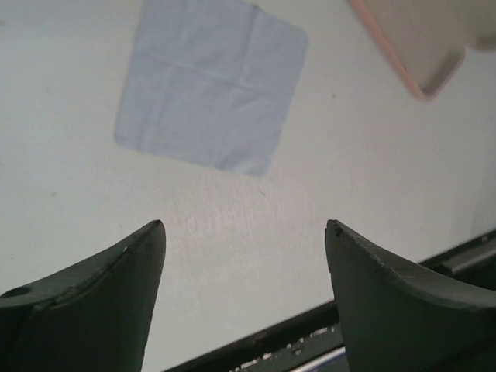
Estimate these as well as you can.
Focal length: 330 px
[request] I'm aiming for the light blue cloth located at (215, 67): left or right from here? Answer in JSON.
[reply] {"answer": "left"}
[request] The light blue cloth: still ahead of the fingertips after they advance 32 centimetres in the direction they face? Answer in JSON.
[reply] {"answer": false}
